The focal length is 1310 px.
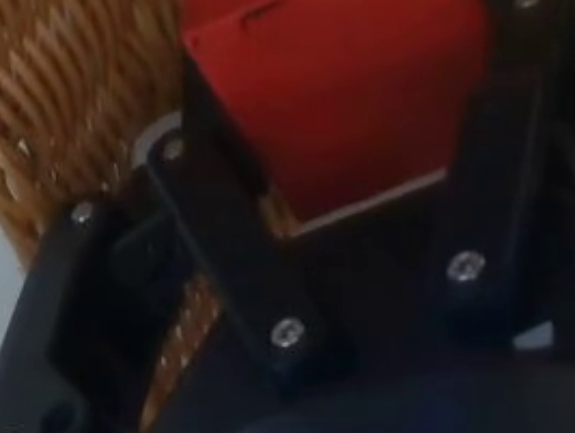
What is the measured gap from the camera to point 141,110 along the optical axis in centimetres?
30.7

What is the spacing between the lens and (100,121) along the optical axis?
0.972ft

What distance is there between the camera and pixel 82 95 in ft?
0.952

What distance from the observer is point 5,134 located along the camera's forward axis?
27.4cm

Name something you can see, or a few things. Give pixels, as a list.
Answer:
- cube [339,35]

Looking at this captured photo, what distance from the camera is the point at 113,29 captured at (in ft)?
0.976
